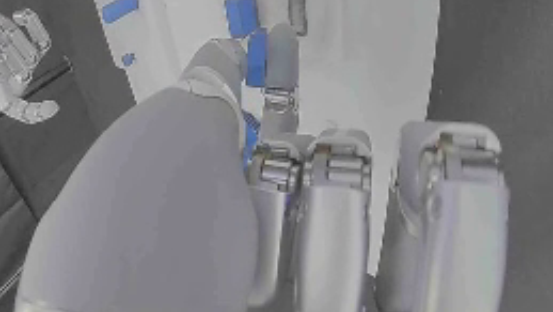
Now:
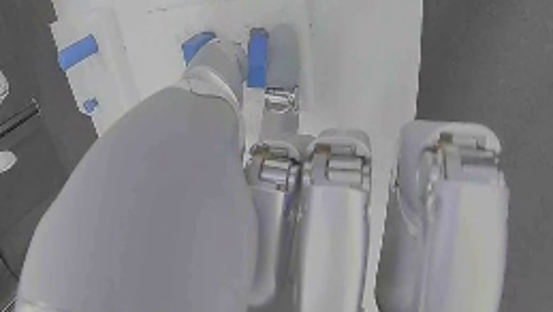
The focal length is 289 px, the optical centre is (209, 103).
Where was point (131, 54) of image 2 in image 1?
[172, 11]
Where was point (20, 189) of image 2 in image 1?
[50, 144]
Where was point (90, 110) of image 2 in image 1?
[128, 64]
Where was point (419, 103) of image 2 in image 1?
[438, 67]
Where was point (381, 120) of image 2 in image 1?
[402, 80]
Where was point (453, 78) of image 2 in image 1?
[469, 46]
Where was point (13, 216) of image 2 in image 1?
[43, 170]
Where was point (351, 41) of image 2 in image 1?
[378, 6]
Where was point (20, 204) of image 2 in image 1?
[49, 158]
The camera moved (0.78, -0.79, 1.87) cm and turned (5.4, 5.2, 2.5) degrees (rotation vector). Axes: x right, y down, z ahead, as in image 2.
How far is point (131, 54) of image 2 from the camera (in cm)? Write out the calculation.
Same point in image 1: (172, 11)
Lens distortion: too large to triangulate
Depth by eye ≈ 25.4 cm
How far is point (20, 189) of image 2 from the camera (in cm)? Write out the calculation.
Same point in image 1: (50, 144)
Lens distortion: too large to triangulate
Depth by eye ≈ 103.6 cm
